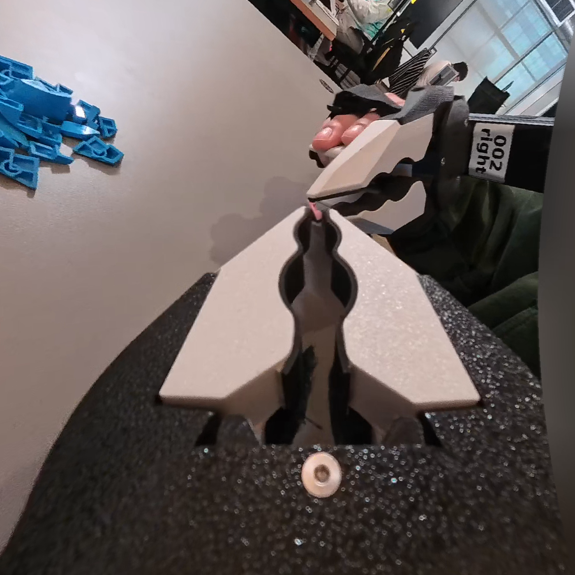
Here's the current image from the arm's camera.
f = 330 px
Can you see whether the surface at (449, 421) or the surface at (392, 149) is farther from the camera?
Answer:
surface at (392, 149)
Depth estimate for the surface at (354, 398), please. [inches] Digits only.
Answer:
3.0
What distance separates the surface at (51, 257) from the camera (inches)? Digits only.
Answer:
5.3
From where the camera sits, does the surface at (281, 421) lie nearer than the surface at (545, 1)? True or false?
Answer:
True.
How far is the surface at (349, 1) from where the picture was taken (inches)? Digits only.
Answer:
86.3
